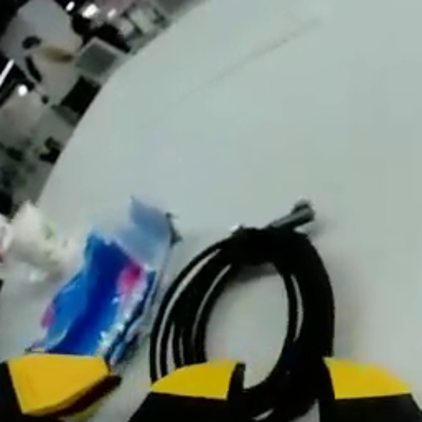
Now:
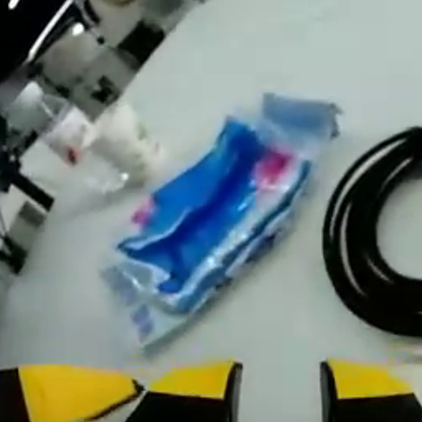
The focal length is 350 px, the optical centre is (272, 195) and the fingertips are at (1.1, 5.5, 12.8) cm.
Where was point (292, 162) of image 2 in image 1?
[142, 272]
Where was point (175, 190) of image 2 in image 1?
[67, 297]
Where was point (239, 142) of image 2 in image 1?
[100, 256]
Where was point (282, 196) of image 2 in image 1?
[136, 305]
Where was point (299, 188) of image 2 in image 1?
[147, 297]
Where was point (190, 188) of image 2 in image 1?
[77, 295]
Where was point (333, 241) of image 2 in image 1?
[161, 361]
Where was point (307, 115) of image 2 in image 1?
[153, 224]
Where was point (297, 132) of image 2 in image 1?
[146, 242]
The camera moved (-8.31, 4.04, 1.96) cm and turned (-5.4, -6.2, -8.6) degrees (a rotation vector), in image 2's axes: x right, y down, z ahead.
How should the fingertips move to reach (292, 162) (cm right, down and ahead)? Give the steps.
Same point in image 1: (142, 272)
Lens distortion: too large to triangulate
Depth ≈ 22.1 cm
Right of the camera = (x − centre x) × depth / focal length = (292 − 272) × 22.1 / 350 = 1.3 cm
Down from the camera = (y − centre y) × depth / focal length = (162 − 195) × 22.1 / 350 = -2.1 cm
Offset = (right, down, depth) − fingertips = (1.3, -2.1, 22.1) − (1.1, 5.5, 12.8) = (0.2, -7.6, 9.3) cm
Is that point where the fingertips would close? no
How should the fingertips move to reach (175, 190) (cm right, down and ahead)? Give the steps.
Same point in image 1: (67, 297)
Lens distortion: too large to triangulate
Depth ≈ 26.3 cm
Right of the camera ≈ -7.5 cm
Down from the camera ≈ -0.4 cm
Offset = (right, down, depth) − fingertips = (-7.5, -0.4, 26.3) − (1.1, 5.5, 12.8) = (-8.6, -5.9, 13.5) cm
Is that point where the fingertips would close? no
